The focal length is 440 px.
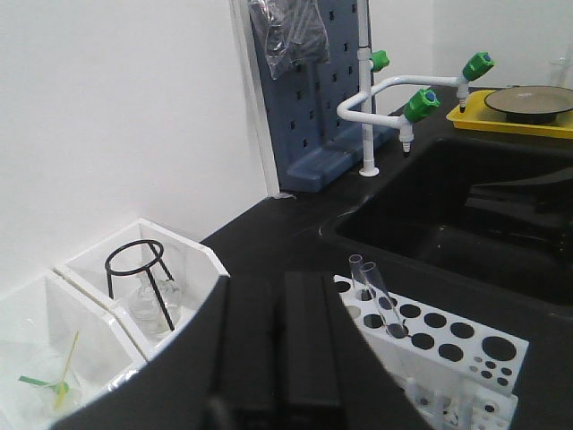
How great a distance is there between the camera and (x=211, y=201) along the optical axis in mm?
881

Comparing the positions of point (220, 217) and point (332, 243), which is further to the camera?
point (220, 217)

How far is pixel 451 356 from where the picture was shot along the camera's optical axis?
0.448 metres

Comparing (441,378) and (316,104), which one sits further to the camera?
(316,104)

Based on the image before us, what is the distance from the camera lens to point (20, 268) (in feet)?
2.061

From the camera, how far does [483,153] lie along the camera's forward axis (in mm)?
1062

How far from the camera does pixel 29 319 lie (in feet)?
2.065

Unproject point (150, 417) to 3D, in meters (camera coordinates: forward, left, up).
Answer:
(0.065, 0.018, -0.032)

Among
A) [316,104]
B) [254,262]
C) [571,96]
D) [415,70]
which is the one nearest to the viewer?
[254,262]

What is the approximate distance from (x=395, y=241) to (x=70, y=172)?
2.329ft

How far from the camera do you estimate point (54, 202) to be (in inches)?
25.48

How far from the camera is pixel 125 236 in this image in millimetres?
732

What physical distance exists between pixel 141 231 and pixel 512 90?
3.530 ft

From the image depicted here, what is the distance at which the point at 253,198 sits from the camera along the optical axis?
0.973 meters

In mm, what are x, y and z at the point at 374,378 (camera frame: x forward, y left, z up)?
(82, -18, -34)

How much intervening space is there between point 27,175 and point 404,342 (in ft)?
1.746

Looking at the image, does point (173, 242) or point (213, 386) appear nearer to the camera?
point (213, 386)

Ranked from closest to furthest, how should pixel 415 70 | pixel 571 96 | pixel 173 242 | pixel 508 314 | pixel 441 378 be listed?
1. pixel 441 378
2. pixel 508 314
3. pixel 173 242
4. pixel 571 96
5. pixel 415 70

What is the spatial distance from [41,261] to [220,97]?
0.418m

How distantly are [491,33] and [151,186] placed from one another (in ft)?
3.782

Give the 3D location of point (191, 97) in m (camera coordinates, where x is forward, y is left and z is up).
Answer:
(0.792, 0.153, 0.175)

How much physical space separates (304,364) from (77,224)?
67.6 cm

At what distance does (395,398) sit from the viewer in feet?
0.255
